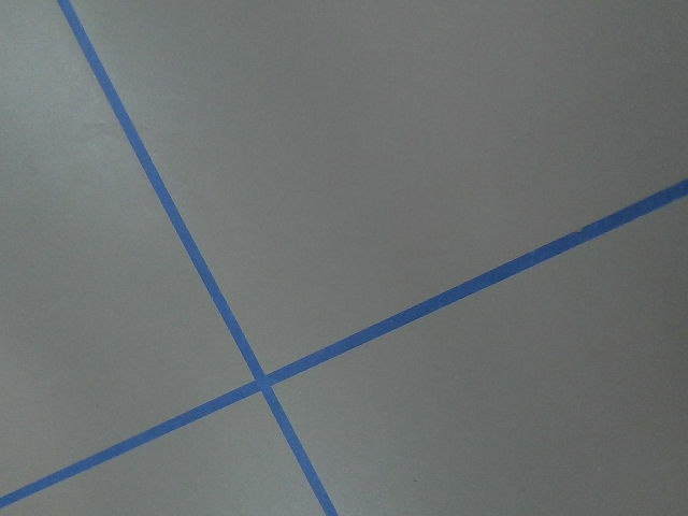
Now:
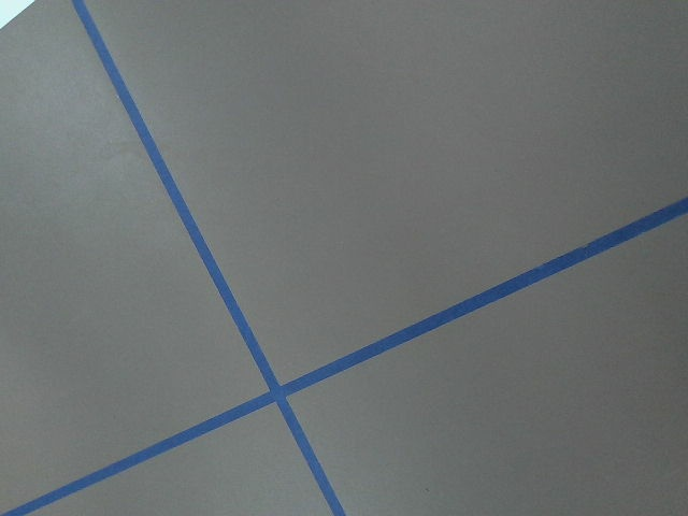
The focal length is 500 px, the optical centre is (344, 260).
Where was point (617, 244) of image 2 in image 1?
[613, 228]
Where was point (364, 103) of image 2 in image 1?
[349, 81]
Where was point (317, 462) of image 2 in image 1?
[304, 453]
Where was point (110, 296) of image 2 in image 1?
[90, 283]
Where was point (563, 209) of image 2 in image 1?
[557, 191]
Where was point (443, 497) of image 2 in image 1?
[432, 488]
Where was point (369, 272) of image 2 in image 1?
[355, 258]
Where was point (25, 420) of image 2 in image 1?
[8, 410]
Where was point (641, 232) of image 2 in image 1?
[638, 215]
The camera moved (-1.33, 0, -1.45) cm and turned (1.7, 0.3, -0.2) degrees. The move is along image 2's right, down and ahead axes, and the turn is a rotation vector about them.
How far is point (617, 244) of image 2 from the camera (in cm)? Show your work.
Same point in image 1: (613, 228)
Lens distortion: small
Without the rotation = (613, 228) rotated by (-1.7, -0.3, 0.2) degrees = (609, 244)
Disparity in x = 609 - 617 = -8 px, too small to triangulate
Depth: about 35.5 cm
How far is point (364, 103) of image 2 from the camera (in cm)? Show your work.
Same point in image 1: (349, 81)
Lens distortion: small
Without the rotation = (349, 81) rotated by (-1.7, -0.3, 0.2) degrees = (347, 98)
Disparity in x = 347 - 364 = -17 px
Pixels from centre = 347 - 344 = 3 px
Depth = (focal length * move right - pixels from centre * move ahead) / disparity = (500 * (-1.33) - 3 * (-1.45)) / (-17) = (-665 - (-4.35)) / (-17) = -660.65 / (-17) = 38.9 cm
